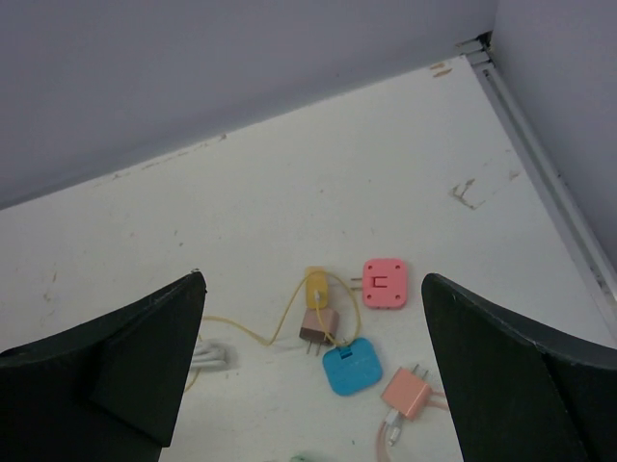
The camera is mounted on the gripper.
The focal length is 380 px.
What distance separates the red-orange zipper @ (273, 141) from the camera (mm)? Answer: I'd need a view that shows the red-orange zipper, and this one doesn't.
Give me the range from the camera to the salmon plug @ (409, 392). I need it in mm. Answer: 415 millimetres
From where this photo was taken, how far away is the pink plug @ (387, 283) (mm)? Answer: 487 millimetres
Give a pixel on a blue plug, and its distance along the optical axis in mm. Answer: (352, 367), 456 millimetres
